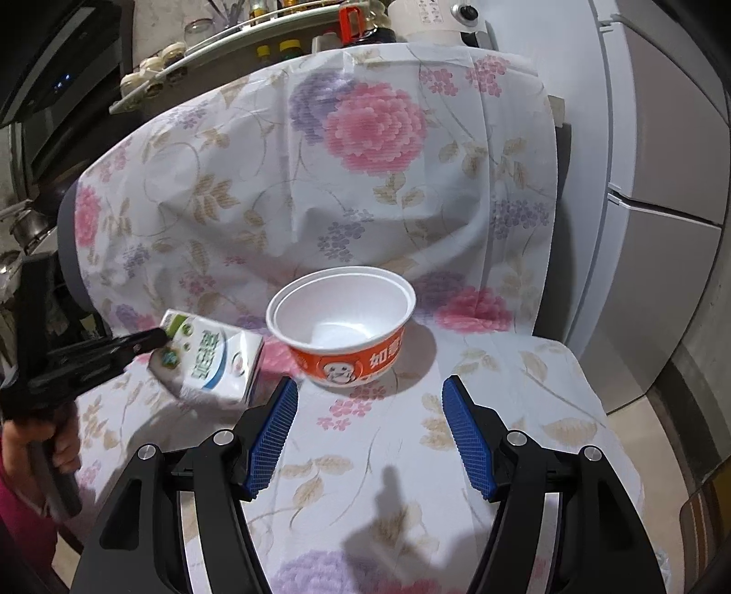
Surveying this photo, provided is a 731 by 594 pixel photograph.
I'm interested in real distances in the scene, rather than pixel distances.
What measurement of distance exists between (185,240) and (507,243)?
1.279ft

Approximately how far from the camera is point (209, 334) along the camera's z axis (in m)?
0.237

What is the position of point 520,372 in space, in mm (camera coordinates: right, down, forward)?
(154, 62, 252)

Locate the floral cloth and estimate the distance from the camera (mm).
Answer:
[365, 182], 275 mm

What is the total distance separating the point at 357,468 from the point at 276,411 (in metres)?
0.144

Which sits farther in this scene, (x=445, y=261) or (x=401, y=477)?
(x=445, y=261)

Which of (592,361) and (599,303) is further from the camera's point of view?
(592,361)

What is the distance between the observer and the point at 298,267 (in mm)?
326

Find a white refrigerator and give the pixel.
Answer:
[662, 205]

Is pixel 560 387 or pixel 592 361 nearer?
pixel 560 387

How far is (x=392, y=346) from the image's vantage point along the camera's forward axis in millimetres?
254

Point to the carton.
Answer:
(214, 360)

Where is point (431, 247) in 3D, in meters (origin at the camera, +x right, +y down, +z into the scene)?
(0.070, -0.071, 0.305)

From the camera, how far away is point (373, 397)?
0.266 metres

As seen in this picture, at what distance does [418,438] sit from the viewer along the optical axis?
219 millimetres

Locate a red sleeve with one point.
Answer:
(29, 529)

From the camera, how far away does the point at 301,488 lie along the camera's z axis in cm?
18.8

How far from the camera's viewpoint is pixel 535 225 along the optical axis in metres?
0.273

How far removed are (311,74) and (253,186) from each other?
0.152 meters

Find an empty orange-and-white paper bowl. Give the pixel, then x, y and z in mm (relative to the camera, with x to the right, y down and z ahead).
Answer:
(343, 320), at (-30, 10, 337)

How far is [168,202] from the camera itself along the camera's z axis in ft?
0.871

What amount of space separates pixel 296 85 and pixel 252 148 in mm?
91
